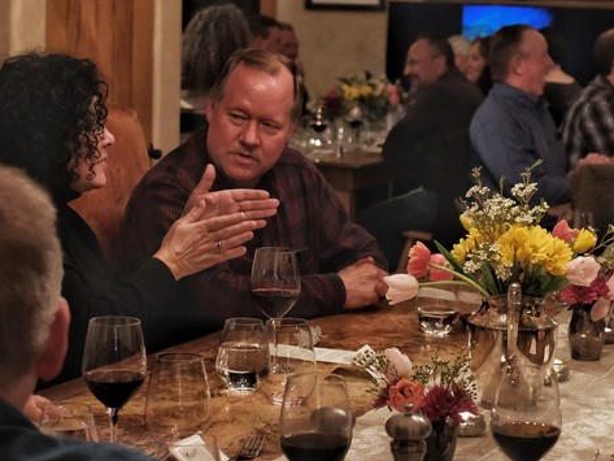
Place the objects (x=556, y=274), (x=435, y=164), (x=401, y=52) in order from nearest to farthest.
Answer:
1. (x=556, y=274)
2. (x=435, y=164)
3. (x=401, y=52)

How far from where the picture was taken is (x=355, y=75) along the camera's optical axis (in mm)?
9309

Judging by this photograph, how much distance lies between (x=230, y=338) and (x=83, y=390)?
30 cm

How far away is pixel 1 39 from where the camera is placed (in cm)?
448

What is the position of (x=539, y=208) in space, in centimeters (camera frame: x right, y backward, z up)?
(40, -250, 4)

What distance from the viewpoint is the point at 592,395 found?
2.58 metres

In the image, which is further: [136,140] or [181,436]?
[136,140]

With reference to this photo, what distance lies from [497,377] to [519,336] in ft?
0.35

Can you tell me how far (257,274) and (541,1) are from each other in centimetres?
724

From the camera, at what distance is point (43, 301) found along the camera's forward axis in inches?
50.9

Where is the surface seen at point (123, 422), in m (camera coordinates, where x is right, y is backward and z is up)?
(-0.28, -2.26, -0.29)

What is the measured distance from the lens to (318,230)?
366cm

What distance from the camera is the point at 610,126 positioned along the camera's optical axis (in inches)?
267

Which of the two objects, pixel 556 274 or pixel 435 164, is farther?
pixel 435 164

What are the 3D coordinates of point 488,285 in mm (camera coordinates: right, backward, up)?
(310, -2502, -93)

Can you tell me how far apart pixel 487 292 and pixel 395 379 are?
1.44 feet

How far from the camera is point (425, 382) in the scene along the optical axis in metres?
2.05

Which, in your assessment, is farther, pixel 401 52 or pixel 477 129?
pixel 401 52

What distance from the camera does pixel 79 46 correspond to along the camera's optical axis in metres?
4.96

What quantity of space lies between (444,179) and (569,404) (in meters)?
3.83

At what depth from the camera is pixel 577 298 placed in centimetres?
268

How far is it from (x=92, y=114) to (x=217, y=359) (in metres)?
0.90

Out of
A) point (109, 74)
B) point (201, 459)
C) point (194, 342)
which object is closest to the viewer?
point (201, 459)
